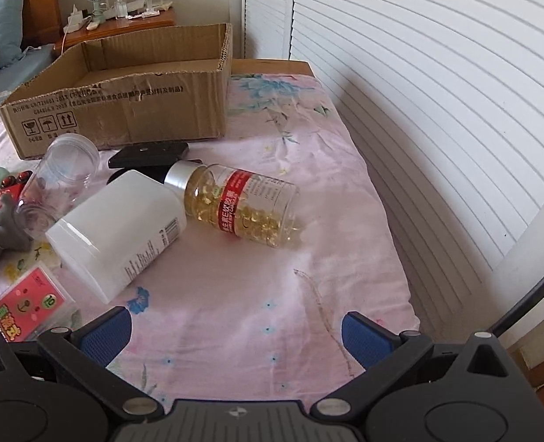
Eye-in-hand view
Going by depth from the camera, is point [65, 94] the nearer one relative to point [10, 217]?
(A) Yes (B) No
B
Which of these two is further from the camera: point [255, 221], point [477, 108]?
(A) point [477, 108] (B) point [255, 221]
A
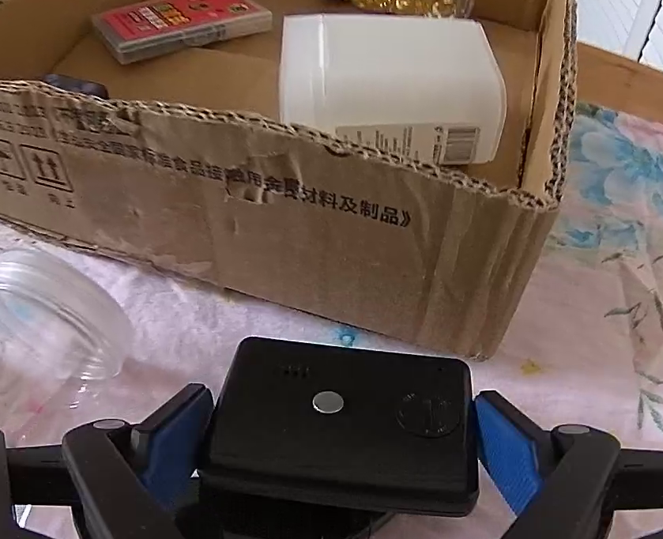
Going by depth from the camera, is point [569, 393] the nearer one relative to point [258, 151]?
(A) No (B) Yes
A
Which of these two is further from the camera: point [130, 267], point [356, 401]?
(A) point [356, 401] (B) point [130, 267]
B
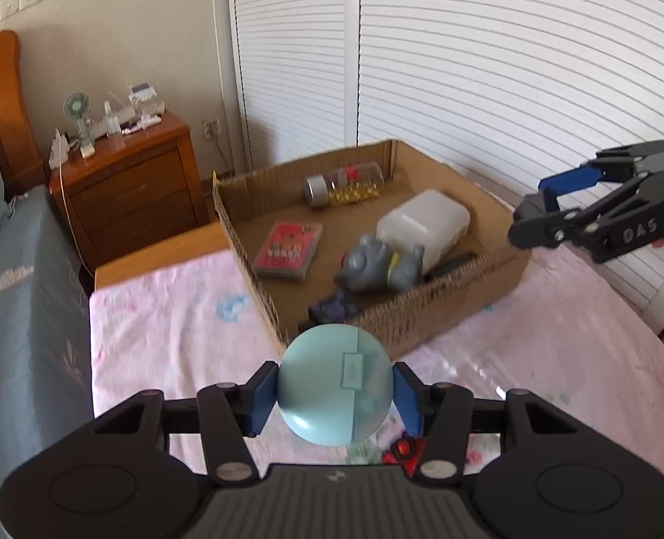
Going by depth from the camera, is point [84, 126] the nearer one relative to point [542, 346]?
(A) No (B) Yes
A
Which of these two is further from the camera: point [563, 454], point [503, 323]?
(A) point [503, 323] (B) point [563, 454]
A
